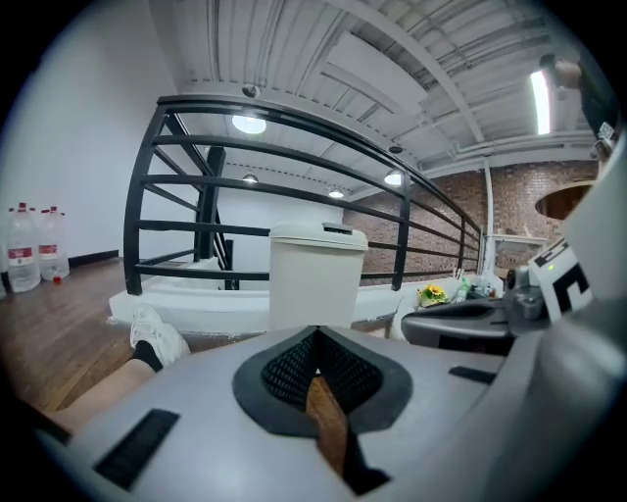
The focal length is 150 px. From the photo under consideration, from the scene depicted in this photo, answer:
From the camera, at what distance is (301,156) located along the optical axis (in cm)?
58.7

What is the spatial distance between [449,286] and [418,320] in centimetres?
150.9

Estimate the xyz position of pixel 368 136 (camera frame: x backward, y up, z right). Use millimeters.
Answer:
(-2542, 2425, 1114)

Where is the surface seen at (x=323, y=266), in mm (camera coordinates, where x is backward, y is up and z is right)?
(-279, -27, 15)

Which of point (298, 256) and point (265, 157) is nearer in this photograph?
point (298, 256)

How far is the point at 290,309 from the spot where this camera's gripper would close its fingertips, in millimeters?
195

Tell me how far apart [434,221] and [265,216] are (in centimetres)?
454.2

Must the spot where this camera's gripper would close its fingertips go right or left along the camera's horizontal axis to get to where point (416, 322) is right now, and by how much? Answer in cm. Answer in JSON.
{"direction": "right", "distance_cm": 9.4}

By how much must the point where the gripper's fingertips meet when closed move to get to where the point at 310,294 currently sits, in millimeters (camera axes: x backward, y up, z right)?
(-173, -30, -19)

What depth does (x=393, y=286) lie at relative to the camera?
0.901 m

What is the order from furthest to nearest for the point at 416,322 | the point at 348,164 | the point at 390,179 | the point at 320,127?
the point at 348,164 → the point at 390,179 → the point at 320,127 → the point at 416,322

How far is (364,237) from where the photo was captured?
1.035ft

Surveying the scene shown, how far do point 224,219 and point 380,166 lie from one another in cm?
461.2

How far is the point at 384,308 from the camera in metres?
0.757

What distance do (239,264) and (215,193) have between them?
247.9cm

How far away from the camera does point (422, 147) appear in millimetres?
2551

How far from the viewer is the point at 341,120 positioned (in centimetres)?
221.0

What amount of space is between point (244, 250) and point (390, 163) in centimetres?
356.4

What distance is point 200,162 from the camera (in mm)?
923

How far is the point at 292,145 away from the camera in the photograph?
3.442 m

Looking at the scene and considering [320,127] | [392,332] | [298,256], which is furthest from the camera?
[320,127]

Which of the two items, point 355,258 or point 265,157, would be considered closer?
point 355,258

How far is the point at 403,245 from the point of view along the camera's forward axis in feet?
2.905

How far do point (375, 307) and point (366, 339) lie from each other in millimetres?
744

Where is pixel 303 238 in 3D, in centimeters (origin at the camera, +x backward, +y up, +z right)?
(-25.6, 2.3, -2.2)

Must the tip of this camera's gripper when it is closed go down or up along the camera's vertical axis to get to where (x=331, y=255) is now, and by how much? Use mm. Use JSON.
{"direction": "up", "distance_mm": 47}

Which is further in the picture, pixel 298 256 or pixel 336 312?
pixel 336 312
